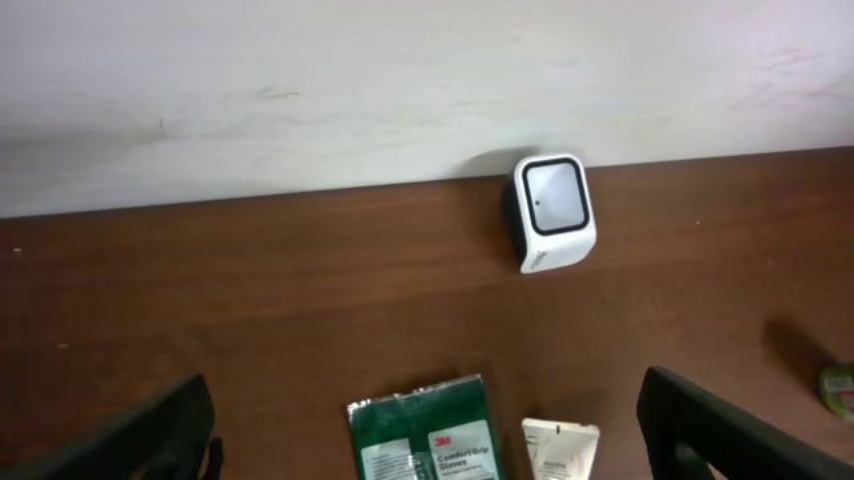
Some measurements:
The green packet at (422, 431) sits 376 mm from the gripper's fingertips.
